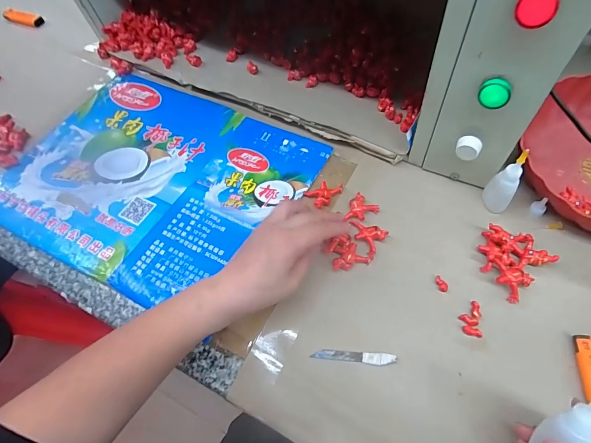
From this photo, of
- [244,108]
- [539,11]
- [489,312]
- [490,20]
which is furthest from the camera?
[244,108]

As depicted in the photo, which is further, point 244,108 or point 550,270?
point 244,108

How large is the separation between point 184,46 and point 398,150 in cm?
40.3

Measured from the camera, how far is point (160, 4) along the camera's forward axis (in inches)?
23.94

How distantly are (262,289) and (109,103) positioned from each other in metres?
0.445

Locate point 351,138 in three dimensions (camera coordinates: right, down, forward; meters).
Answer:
(0.077, -0.112, 0.451)

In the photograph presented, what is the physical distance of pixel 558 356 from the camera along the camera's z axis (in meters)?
0.304

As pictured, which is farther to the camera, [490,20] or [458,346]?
[458,346]

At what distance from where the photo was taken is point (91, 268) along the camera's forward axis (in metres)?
0.418

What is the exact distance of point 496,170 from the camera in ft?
1.245

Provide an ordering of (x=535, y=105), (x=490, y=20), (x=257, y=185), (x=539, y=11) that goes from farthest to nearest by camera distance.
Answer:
(x=257, y=185)
(x=535, y=105)
(x=490, y=20)
(x=539, y=11)

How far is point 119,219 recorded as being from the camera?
44.8 centimetres

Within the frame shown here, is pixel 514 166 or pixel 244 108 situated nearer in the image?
pixel 514 166

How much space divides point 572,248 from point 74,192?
625 millimetres

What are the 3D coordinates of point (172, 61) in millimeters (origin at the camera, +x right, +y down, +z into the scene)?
(-197, -260, 571)

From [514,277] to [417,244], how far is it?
0.104 metres

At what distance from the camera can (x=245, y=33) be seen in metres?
0.589

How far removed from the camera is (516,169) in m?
0.348

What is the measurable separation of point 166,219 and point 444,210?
0.344m

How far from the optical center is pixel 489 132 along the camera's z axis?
34.9 centimetres

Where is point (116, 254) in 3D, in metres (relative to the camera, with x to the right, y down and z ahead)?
(-0.210, 0.039, 0.423)

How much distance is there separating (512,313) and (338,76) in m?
0.395

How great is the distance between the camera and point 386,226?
402 mm
